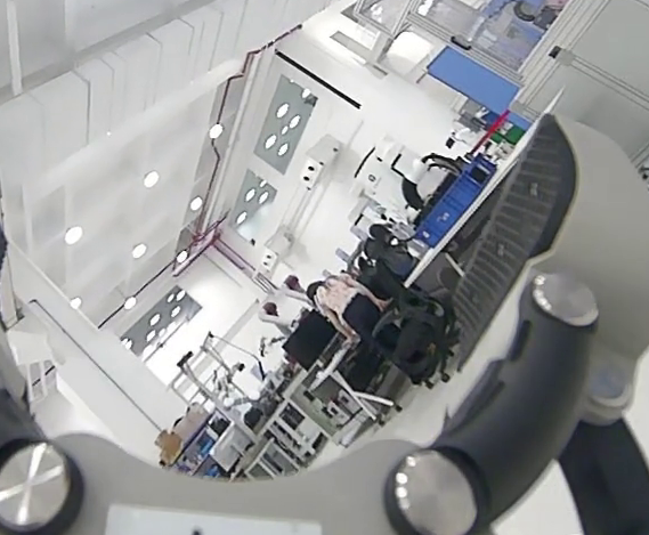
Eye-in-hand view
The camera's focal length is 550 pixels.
How far does point (583, 411) lie from the point of view of this shot, in metres?

0.09 m

closer to camera: point (601, 357) or point (238, 118)?

point (601, 357)

Is point (415, 108) nearer than 9.6 m to the camera or not? (yes/no)

yes

Between point (583, 411) and point (415, 108), how far is it, in metres?

5.76 m

What's the straight distance from point (152, 289) over to point (601, 357), in metres?

6.59 m

